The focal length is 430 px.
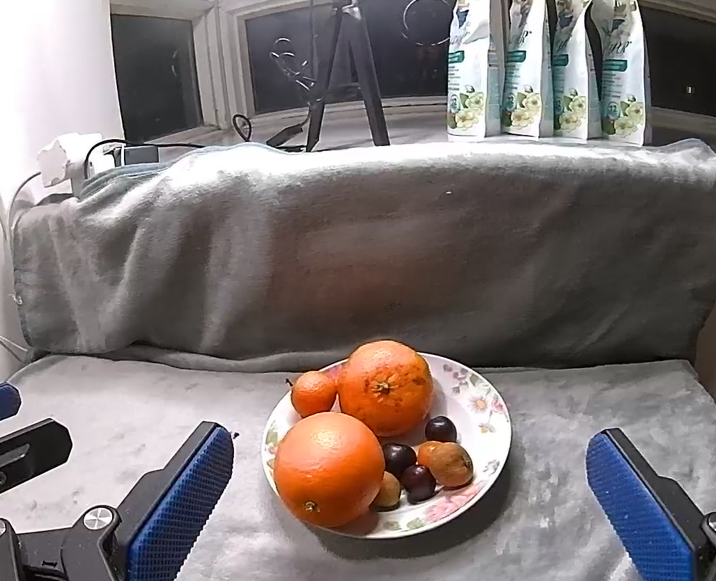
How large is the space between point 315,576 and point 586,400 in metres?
0.253

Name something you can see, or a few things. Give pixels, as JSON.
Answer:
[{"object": "tripod", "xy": [345, 70]}]

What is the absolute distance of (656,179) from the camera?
27.3cm

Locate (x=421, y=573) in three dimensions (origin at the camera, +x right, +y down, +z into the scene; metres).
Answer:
(0.033, 0.168, 0.213)

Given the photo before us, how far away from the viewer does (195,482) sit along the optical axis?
0.297 feet

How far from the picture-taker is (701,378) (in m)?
0.352

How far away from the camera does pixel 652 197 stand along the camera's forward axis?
0.913 ft

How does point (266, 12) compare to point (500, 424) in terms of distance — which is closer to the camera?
point (500, 424)

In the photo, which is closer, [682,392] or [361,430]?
[361,430]

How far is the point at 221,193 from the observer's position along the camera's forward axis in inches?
14.24

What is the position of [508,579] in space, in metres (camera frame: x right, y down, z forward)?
(0.083, 0.168, 0.196)

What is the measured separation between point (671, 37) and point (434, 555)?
1251mm

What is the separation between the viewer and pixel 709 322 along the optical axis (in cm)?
31.7

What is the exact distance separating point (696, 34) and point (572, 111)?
0.857 meters

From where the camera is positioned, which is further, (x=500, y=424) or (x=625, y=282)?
(x=625, y=282)

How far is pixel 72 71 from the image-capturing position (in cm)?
53.7

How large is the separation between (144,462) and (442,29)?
107.5 centimetres

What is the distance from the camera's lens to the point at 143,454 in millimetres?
330
